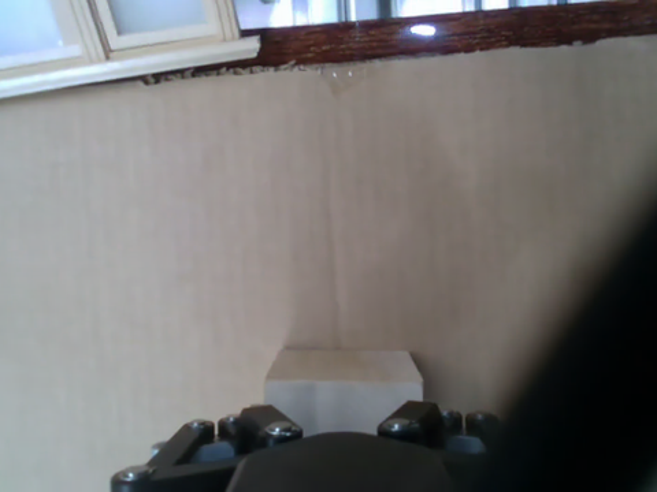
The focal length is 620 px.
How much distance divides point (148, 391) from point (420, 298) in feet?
0.437

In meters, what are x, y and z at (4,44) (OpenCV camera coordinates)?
(-0.143, -0.089, 0.279)

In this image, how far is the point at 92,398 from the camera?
29.3cm

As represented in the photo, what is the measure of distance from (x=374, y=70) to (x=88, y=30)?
12.7 centimetres

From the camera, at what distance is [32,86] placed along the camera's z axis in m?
0.281

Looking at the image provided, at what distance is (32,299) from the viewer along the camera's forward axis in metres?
0.293

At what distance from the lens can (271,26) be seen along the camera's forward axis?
0.934ft

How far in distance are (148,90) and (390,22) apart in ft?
0.379

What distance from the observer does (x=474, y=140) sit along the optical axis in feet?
0.917

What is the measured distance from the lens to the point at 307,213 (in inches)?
11.20

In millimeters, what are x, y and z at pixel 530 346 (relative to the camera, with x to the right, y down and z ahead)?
(92, 46, 281)

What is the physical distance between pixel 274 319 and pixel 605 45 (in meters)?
0.196

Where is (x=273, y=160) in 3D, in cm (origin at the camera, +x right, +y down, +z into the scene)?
(-2.5, -3.9, 28.5)

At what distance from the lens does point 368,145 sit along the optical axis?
282mm

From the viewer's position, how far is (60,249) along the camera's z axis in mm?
291

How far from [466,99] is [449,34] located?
0.031 metres

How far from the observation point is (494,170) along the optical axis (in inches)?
11.00

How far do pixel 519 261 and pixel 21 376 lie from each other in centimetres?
23.6
